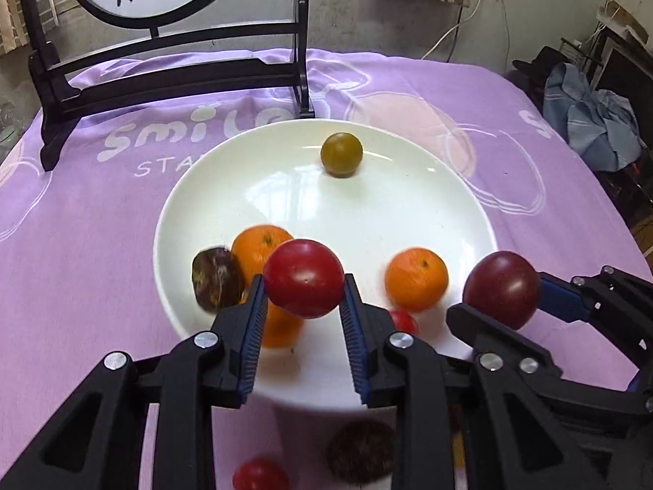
**If the plum and the dark brown fruit @ (x=217, y=278) swapped places, would the plum end up farther left in the picture?**
yes

**If the camera were centred on the plum and should pan to centre the olive-green fruit @ (x=341, y=154), which pan direction would be an error, right or left?**
right

**If the aim is to nudge the dark brown fruit @ (x=217, y=278) so it ends up nearer the olive-green fruit @ (x=341, y=154), should the gripper contact the dark brown fruit @ (x=217, y=278) on its left or right side from the camera's perspective?**
left

**Would a depth camera at this viewpoint give the olive-green fruit @ (x=341, y=154) a lesser depth reading than the plum?**
no

